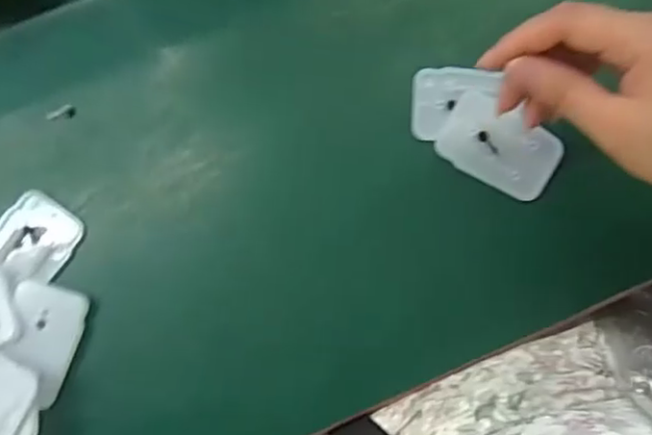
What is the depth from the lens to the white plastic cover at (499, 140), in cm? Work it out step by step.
Edges: (446, 118), (553, 176)
Physical size parallel to the image plane ≈ 7.3 cm
Size in the image = sqrt((553 - 446)^2 + (176 - 118)^2) = 122 px
Focal length ≈ 630 px
Distance = focal length * physical size / size in the image = 630 * 7.3 / 122 = 37.7 cm
